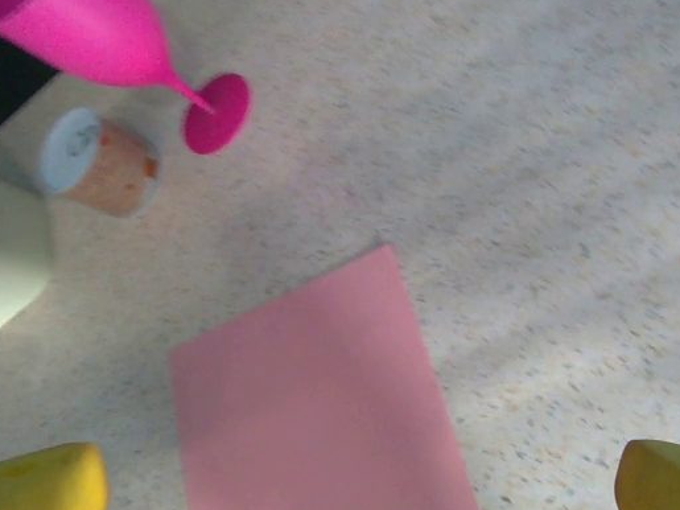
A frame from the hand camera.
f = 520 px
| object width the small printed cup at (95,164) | 98mm |
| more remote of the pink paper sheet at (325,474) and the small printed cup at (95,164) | The small printed cup |
